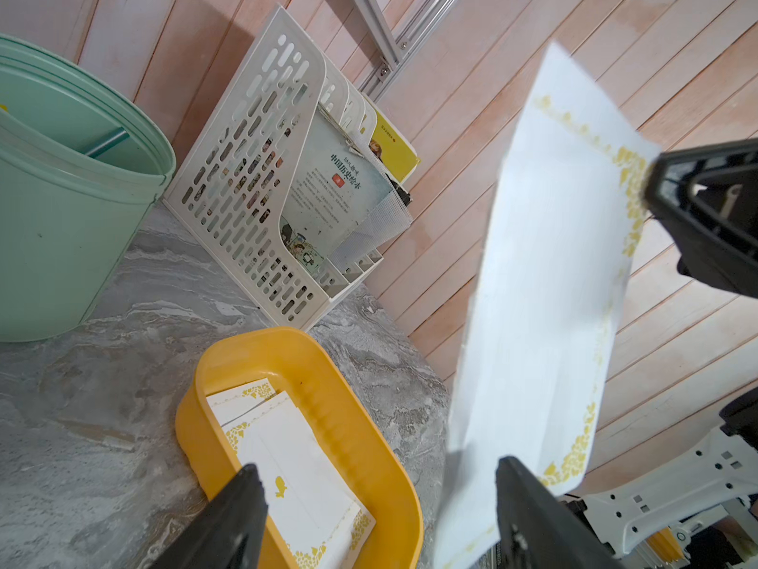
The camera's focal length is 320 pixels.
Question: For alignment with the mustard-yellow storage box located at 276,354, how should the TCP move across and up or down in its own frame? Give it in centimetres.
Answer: Go 11.4 cm to the left and 12.8 cm down.

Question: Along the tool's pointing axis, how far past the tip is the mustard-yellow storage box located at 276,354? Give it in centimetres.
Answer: Still 22.0 cm.

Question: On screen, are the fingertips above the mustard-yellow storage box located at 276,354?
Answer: No.

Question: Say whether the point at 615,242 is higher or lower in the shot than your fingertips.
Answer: The point at 615,242 is higher in the shot.

